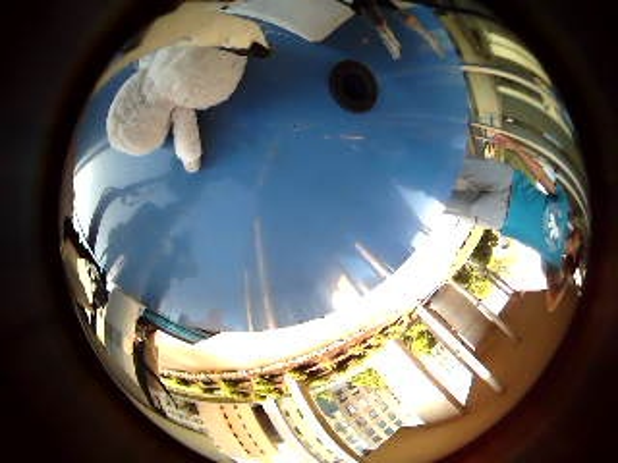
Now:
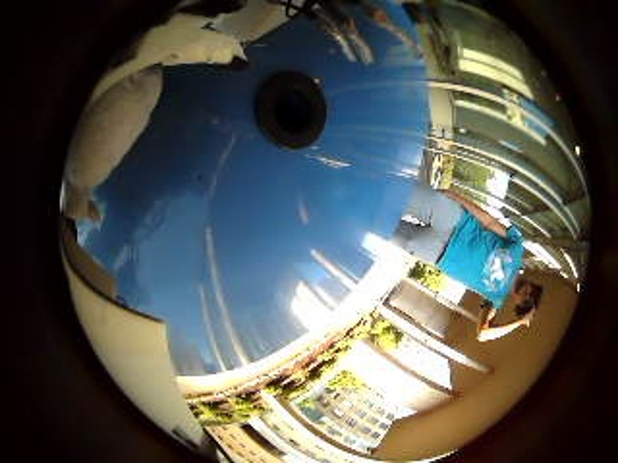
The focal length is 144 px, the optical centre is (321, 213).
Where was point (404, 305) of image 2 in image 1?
[444, 310]
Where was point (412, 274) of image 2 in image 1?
[457, 278]
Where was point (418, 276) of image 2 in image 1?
[463, 281]
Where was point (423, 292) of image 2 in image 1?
[466, 298]
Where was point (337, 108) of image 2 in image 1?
[385, 87]
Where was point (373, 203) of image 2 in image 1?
[422, 174]
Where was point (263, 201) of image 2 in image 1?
[336, 151]
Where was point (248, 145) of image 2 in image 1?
[327, 109]
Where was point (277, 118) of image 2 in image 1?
[345, 92]
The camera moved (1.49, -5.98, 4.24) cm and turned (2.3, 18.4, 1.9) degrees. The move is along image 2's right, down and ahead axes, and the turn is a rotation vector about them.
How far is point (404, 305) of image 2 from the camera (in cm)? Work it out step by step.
Match in image 1: (444, 310)
Lens distortion: too large to triangulate
Estimated depth ≈ 492.7 cm
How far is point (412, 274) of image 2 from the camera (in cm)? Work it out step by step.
Match in image 1: (457, 278)
Lens distortion: too large to triangulate
Estimated depth ≈ 527.9 cm
